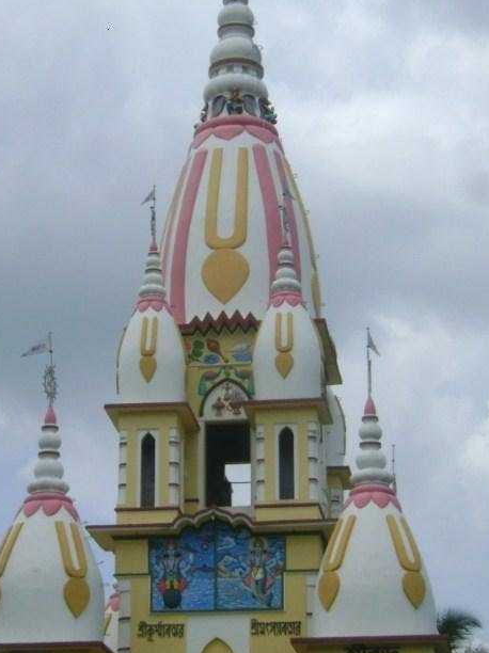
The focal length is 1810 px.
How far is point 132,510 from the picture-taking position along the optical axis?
3476 cm

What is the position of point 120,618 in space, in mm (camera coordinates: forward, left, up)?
(34392, 2355, -5526)

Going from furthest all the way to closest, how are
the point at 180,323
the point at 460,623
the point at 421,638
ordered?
the point at 460,623 > the point at 180,323 > the point at 421,638

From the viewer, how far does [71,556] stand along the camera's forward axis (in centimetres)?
3290

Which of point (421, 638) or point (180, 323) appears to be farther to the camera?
point (180, 323)

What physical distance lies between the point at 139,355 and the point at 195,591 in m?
4.83

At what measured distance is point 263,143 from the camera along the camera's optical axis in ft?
128

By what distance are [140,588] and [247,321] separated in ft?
19.6

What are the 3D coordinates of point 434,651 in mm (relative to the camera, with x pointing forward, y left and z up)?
(31315, -3248, -5574)

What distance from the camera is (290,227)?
38001 mm

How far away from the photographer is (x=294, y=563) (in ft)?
112

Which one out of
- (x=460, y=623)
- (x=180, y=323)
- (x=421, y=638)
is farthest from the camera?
(x=460, y=623)

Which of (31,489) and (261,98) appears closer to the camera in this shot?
(31,489)

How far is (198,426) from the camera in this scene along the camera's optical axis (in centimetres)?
3635

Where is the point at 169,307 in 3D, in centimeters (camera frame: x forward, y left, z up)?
(3694, 153, 38)

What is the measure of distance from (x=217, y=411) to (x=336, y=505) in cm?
424

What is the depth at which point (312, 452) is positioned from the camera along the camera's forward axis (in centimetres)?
3476

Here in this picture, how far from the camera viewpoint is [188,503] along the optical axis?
1410 inches

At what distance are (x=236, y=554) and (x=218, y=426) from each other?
3297 millimetres

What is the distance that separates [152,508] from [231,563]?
188 cm

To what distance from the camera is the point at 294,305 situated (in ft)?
118

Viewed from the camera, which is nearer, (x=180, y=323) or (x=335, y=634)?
(x=335, y=634)

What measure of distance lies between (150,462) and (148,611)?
116 inches
